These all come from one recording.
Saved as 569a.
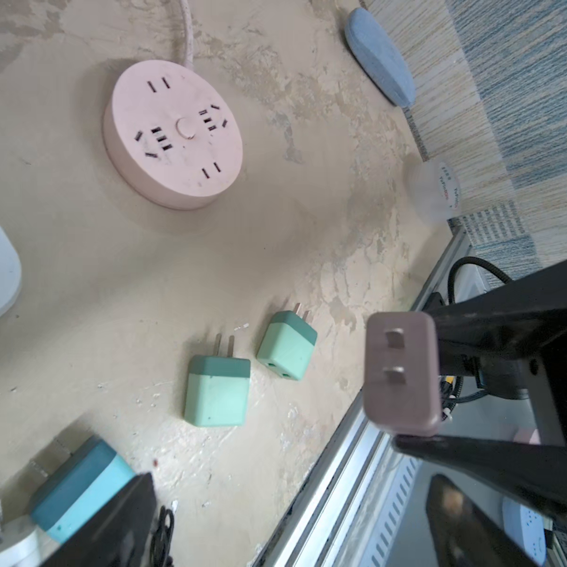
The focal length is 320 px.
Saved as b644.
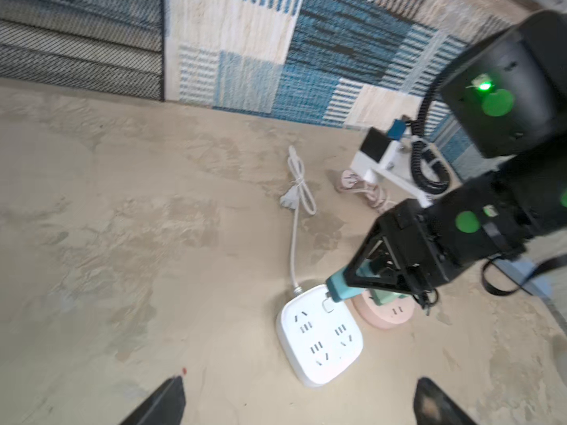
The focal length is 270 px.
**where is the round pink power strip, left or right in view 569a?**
left

